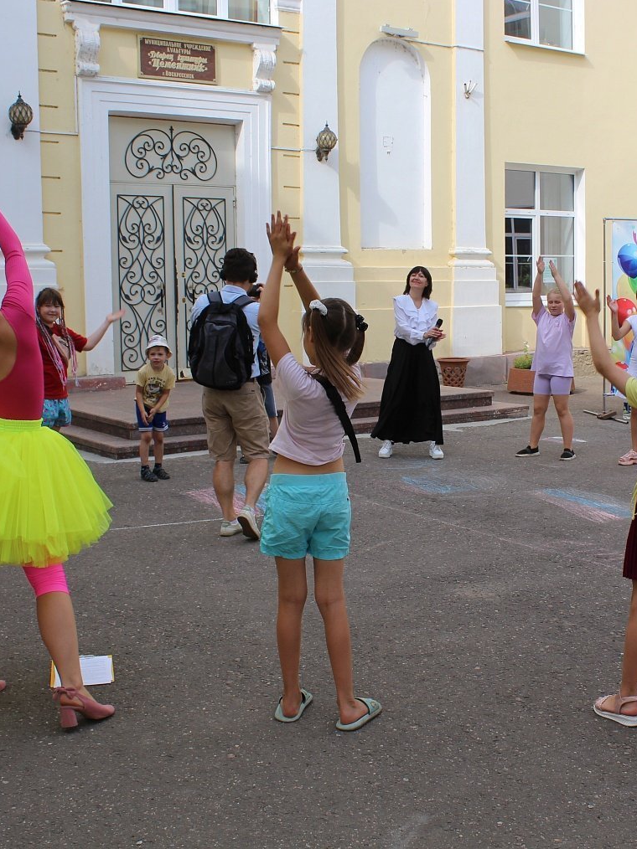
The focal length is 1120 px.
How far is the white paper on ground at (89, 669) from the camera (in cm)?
473.4
